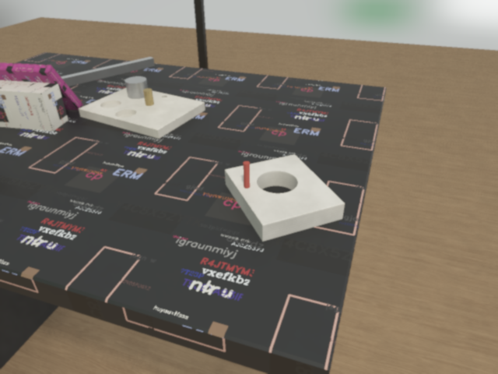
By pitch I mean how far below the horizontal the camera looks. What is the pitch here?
34°
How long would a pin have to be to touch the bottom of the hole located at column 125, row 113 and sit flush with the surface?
0.8cm
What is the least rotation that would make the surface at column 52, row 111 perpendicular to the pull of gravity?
90°
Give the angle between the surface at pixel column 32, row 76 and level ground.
57°
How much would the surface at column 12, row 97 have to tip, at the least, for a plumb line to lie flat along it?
0°
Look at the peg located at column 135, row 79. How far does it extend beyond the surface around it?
2.5cm
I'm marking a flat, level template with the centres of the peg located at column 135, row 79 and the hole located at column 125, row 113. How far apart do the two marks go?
7.0cm
